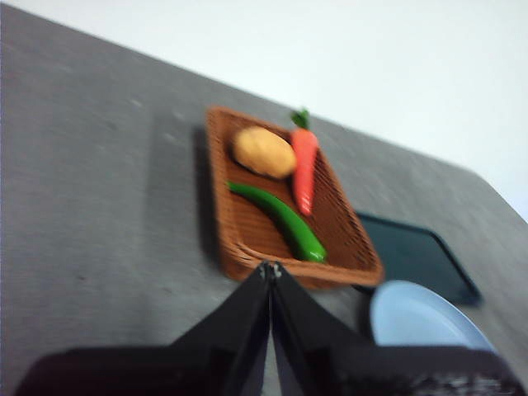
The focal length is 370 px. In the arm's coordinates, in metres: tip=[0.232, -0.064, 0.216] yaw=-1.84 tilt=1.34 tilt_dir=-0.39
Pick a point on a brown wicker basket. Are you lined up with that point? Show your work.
Brown wicker basket: at (240, 243)
Spot straight below the gripper: below the image
Offset right in the image ≈ 0.031 m
Offset up in the image ≈ 0.164 m
Image right, in the arm's axes = (cos(yaw), sin(yaw)) = (cos(-1.84), sin(-1.84)) = (-0.266, -0.964)
Image up, in the arm's axes = (-sin(yaw), cos(yaw)) = (0.964, -0.266)
Move = offset right * image right + offset up * image up = 0.031 * (-0.266, -0.964) + 0.164 * (0.964, -0.266) = (0.150, -0.074) m
Target = tip + move = (0.232, -0.064) + (0.150, -0.074) = (0.382, -0.138) m
Length of the move = sqrt(0.150^2 + (-0.074)^2) = 0.167 m
Lined up (within 0.02 m)? 0.167 >= 0.02, so no
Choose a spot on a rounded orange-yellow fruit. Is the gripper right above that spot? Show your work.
Rounded orange-yellow fruit: at (264, 152)
Spot straight below the gripper: below the image
Offset right in the image ≈ 0.055 m
Offset up in the image ≈ 0.363 m
Image right, in the arm's axes = (cos(yaw), sin(yaw)) = (cos(-1.84), sin(-1.84)) = (-0.266, -0.964)
Image up, in the arm's axes = (-sin(yaw), cos(yaw)) = (0.964, -0.266)
Move = offset right * image right + offset up * image up = 0.055 * (-0.266, -0.964) + 0.363 * (0.964, -0.266) = (0.335, -0.150) m
Target = tip + move = (0.232, -0.064) + (0.335, -0.150) = (0.567, -0.214) m
Length of the move = sqrt(0.335^2 + (-0.150)^2) = 0.367 m
Lined up (within 0.02 m)? 0.367 >= 0.02, so no
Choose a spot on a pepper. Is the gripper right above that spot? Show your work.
Pepper: at (279, 221)
Spot straight below the gripper: below the image
Offset right in the image ≈ 0.092 m
Offset up in the image ≈ 0.271 m
Image right, in the arm's axes = (cos(yaw), sin(yaw)) = (cos(-1.84), sin(-1.84)) = (-0.266, -0.964)
Image up, in the arm's axes = (-sin(yaw), cos(yaw)) = (0.964, -0.266)
Move = offset right * image right + offset up * image up = 0.092 * (-0.266, -0.964) + 0.271 * (0.964, -0.266) = (0.237, -0.161) m
Target = tip + move = (0.232, -0.064) + (0.237, -0.161) = (0.469, -0.225) m
Length of the move = sqrt(0.237^2 + (-0.161)^2) = 0.287 m
Lined up (within 0.02 m)? 0.287 >= 0.02, so no
